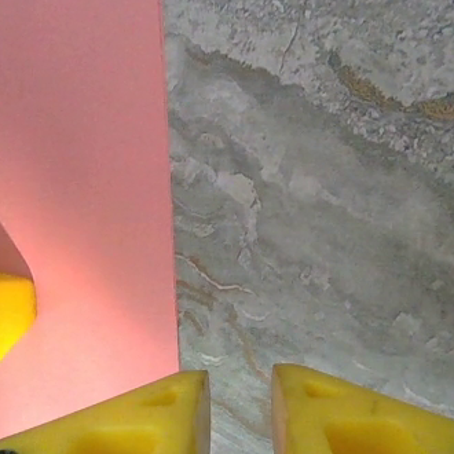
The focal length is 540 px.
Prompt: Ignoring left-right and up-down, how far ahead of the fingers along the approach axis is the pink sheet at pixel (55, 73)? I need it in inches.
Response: 4.1

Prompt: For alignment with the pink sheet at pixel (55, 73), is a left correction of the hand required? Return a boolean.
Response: True

